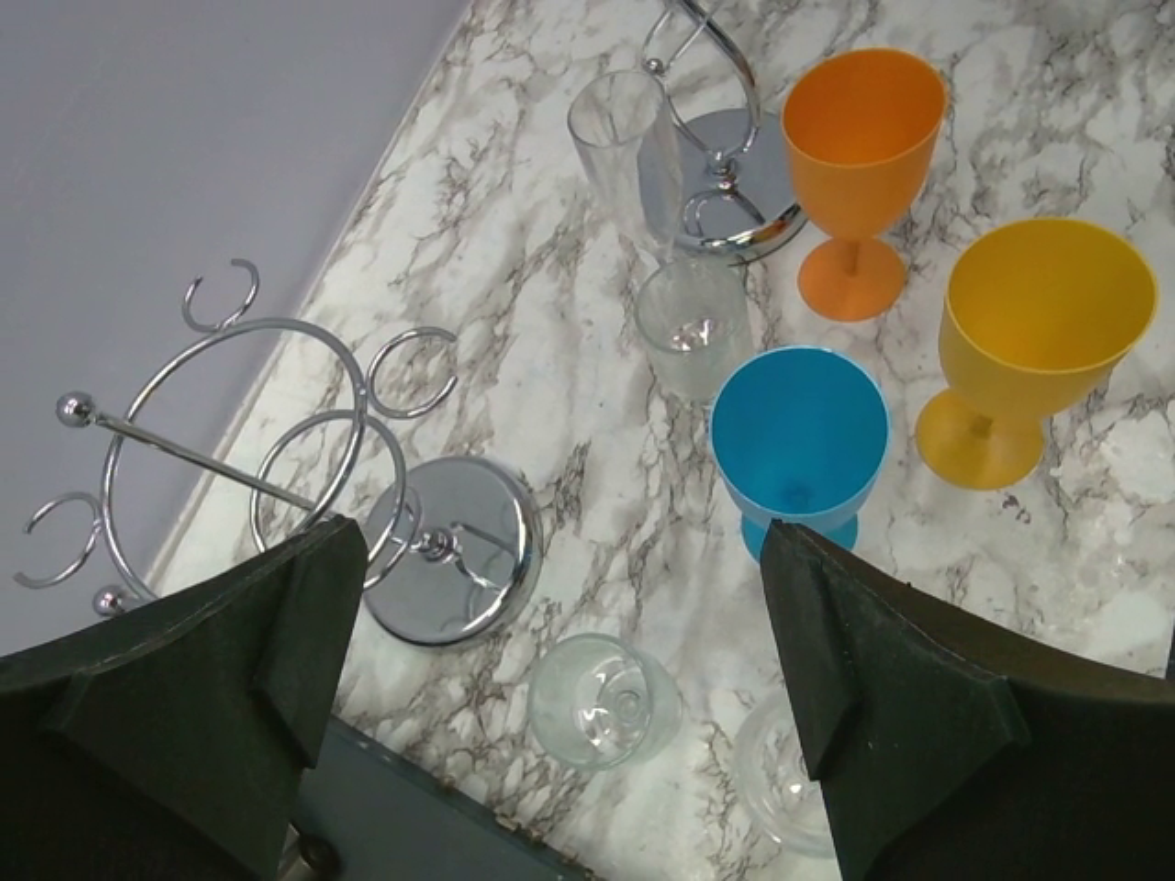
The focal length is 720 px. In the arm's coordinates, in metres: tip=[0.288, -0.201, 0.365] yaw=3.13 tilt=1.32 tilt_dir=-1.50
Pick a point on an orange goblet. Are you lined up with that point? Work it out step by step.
Orange goblet: at (863, 114)
Going straight down, the gripper lands at: (751, 702)
Offset right in the image ≈ 0.111 m
Offset up in the image ≈ 0.316 m
Image right, in the arm's axes = (cos(yaw), sin(yaw)) = (cos(3.13), sin(3.13)) = (-1.000, 0.012)
Image up, in the arm's axes = (-sin(yaw), cos(yaw)) = (-0.012, -1.000)
Move = offset right × image right + offset up × image up = 0.111 × (-1.000, 0.012) + 0.316 × (-0.012, -1.000) = (-0.115, -0.315) m
Goal = tip + move = (0.288, -0.201) + (-0.115, -0.315) = (0.173, -0.516) m
Distance to move = √((-0.115)² + (-0.315)²) = 0.335 m
Lined up (within 0.02 m)? 0.335 ≥ 0.02, so no
